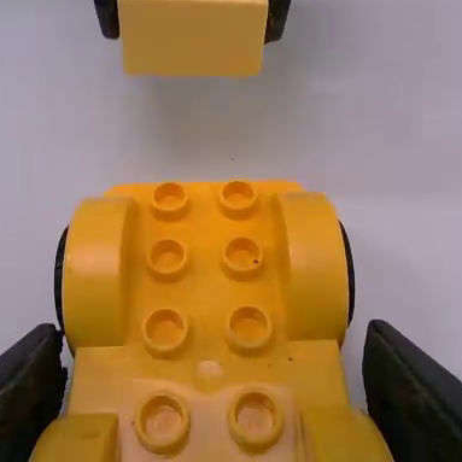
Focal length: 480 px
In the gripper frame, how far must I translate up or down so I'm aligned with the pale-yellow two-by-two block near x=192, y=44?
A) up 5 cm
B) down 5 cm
A
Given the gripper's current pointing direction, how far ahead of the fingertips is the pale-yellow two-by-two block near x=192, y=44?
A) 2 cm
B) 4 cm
B
